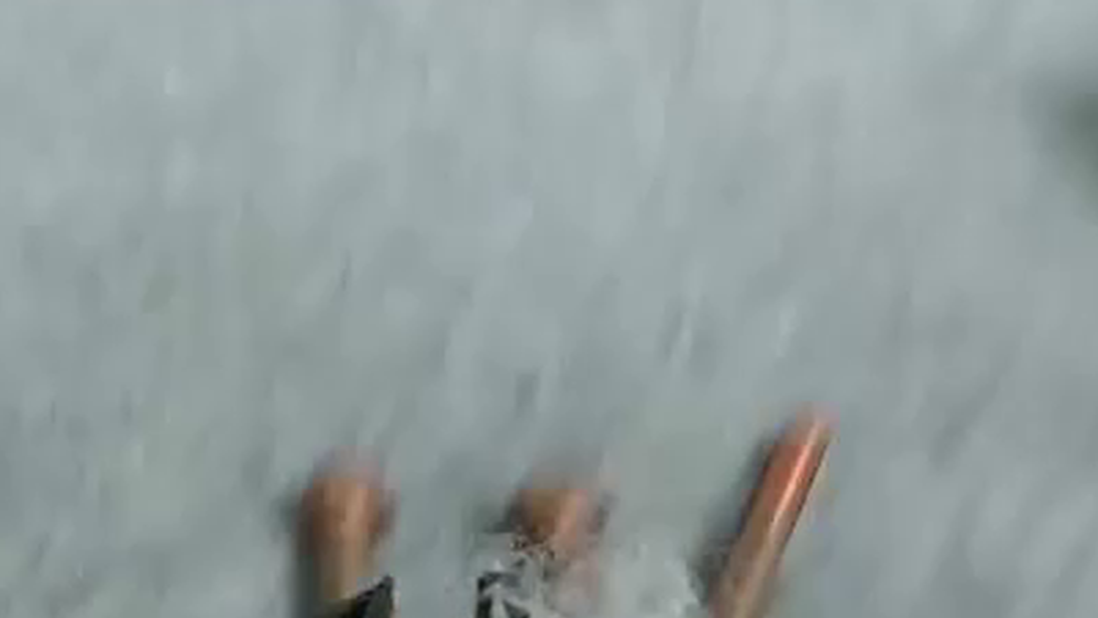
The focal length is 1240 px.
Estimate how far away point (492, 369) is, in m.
0.291
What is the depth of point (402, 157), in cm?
34.3
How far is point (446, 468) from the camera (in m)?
0.271
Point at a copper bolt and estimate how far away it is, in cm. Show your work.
Location: (344, 512)
Edges: (303, 535), (382, 535)
Span in pixels = 382 - 303 = 79 px
True span: about 1.7 cm
Depth = focal length * true span / span in pixels = 1240 * 1.7 / 79 = 26.7 cm
